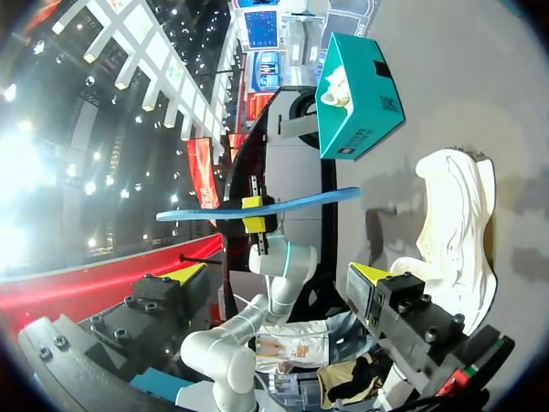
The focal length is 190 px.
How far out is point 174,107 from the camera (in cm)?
556.9

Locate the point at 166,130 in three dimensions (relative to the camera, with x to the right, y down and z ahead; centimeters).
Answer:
(-372.1, -256.7, 555.6)

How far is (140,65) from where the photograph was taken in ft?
12.251

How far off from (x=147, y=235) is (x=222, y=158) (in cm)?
371.3

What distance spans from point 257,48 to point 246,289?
754.5 centimetres

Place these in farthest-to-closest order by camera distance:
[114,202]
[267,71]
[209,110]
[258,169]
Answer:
1. [209,110]
2. [267,71]
3. [114,202]
4. [258,169]

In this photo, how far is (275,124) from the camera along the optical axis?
107.33 inches

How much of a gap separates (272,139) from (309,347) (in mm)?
2569

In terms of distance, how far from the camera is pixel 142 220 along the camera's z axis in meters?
4.837

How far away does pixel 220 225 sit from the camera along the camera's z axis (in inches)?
13.57

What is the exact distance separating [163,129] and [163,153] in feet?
2.833

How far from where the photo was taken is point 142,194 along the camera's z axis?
4.836 m

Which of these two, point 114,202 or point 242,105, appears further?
point 242,105

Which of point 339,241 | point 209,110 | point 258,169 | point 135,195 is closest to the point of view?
point 339,241

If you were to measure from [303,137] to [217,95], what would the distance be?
6093mm

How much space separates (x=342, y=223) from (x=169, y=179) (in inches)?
252.38

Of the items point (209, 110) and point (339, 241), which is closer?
point (339, 241)

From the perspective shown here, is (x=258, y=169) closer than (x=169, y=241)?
Yes

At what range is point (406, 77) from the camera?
0.297 meters

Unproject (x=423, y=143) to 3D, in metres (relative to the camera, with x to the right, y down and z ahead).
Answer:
(0.309, -0.125, 0.299)

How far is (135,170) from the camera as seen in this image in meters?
4.555

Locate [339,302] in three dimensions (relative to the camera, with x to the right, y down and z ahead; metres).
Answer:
(0.914, 1.383, 2.402)

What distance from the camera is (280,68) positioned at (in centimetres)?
579.5
